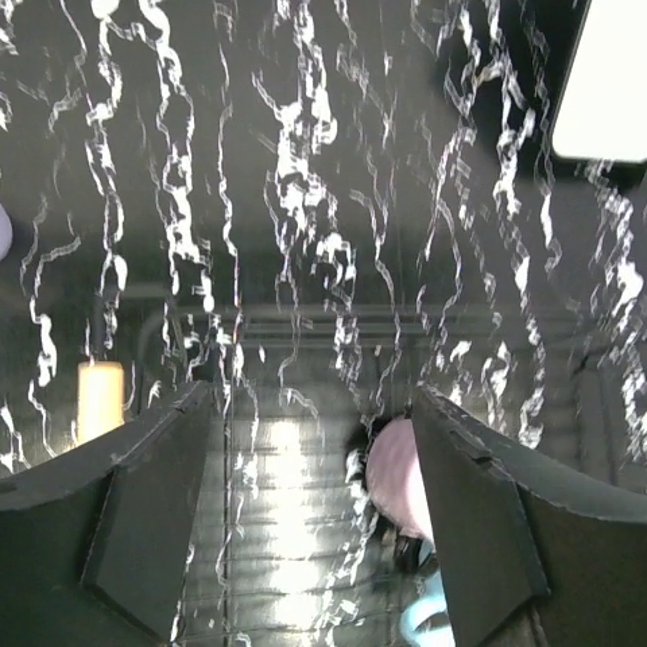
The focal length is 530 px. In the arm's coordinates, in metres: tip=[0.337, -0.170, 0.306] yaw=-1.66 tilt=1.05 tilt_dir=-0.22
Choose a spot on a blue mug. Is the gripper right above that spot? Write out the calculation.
Blue mug: pixel (430, 603)
Spot straight below the gripper: (233, 409)
Gap right in the picture ≈ 0.145 m
Gap up in the picture ≈ -0.140 m
Picture right, in the arm's axes = (cos(yaw), sin(yaw)) = (cos(-1.66), sin(-1.66)) = (-0.089, -0.996)
Picture up, in the arm's axes = (-sin(yaw), cos(yaw)) = (0.996, -0.089)
Move = gap right * picture right + gap up * picture up = 0.145 * (-0.089, -0.996) + (-0.140) * (0.996, -0.089) = (-0.152, -0.132) m
Goal = tip + move = (0.337, -0.170) + (-0.152, -0.132) = (0.185, -0.302) m
Length of the move = sqrt((-0.152)^2 + (-0.132)^2) = 0.201 m
Lined up (within 0.02 m)? 0.201 >= 0.02, so no
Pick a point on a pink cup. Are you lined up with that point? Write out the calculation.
Pink cup: pixel (394, 477)
Spot straight below the gripper: (233, 409)
Gap right in the picture ≈ 0.108 m
Gap up in the picture ≈ -0.047 m
Picture right, in the arm's axes = (cos(yaw), sin(yaw)) = (cos(-1.66), sin(-1.66)) = (-0.089, -0.996)
Picture up, in the arm's axes = (-sin(yaw), cos(yaw)) = (0.996, -0.089)
Move = gap right * picture right + gap up * picture up = 0.108 * (-0.089, -0.996) + (-0.047) * (0.996, -0.089) = (-0.056, -0.103) m
Goal = tip + move = (0.337, -0.170) + (-0.056, -0.103) = (0.281, -0.273) m
Length of the move = sqrt((-0.056)^2 + (-0.103)^2) = 0.117 m
Lined up (within 0.02 m)? 0.117 >= 0.02, so no
